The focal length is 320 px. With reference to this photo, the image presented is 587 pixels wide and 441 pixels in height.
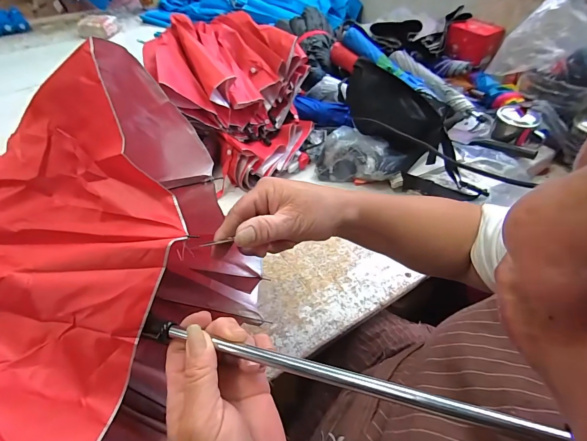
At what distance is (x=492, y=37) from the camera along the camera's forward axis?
923 millimetres

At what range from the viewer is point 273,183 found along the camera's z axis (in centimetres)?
29.3

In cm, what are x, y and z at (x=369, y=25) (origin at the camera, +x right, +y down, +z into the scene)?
(23.8, -60.8, 101.2)

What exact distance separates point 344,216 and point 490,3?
1.03 meters

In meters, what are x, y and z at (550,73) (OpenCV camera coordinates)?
(0.615, -0.351, 0.777)

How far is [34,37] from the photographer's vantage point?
1.43m

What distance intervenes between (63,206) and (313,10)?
103.2 centimetres

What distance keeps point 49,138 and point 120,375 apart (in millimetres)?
203

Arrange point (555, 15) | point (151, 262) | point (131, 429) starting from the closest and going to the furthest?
1. point (151, 262)
2. point (131, 429)
3. point (555, 15)

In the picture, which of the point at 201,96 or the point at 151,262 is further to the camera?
the point at 201,96

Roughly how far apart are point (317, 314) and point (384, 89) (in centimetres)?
48.5

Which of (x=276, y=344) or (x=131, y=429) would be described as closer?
(x=131, y=429)

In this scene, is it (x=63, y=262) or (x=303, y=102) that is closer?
(x=63, y=262)

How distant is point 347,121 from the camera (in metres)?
0.80

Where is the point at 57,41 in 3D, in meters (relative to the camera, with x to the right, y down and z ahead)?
(-1.018, -0.772, 1.399)

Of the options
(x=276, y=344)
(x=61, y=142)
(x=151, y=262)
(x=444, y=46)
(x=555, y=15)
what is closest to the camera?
(x=151, y=262)

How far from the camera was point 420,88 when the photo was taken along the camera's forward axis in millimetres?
819

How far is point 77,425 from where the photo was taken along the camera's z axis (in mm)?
239

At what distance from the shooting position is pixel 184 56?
0.68 metres

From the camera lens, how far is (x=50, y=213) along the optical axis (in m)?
0.28

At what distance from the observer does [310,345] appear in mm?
490

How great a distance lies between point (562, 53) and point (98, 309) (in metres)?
1.03

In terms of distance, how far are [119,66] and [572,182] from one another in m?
0.31
